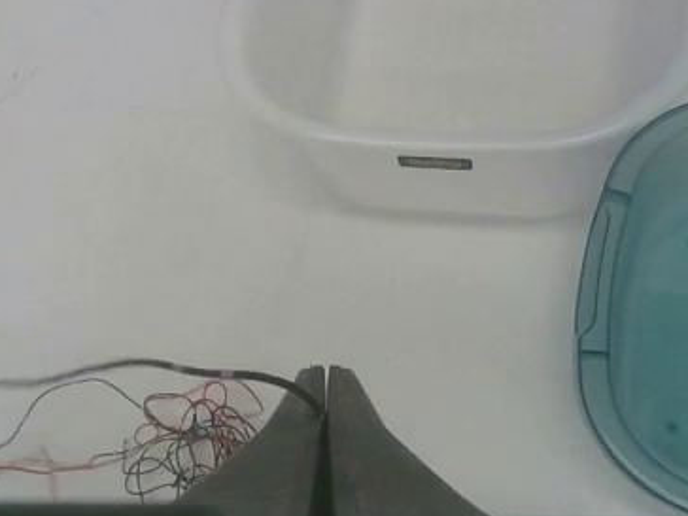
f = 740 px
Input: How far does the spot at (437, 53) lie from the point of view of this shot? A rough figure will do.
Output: The camera is 62 centimeters from the spot at (437, 53).
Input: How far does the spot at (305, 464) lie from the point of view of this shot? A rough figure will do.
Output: The camera is 9 centimeters from the spot at (305, 464).
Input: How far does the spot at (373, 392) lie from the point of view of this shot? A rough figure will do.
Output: The camera is 52 centimeters from the spot at (373, 392).
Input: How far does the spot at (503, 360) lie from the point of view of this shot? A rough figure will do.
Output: The camera is 51 centimeters from the spot at (503, 360).
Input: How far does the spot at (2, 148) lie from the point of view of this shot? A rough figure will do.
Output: The camera is 68 centimeters from the spot at (2, 148).
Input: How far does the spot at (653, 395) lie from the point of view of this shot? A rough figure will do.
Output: The camera is 48 centimeters from the spot at (653, 395).
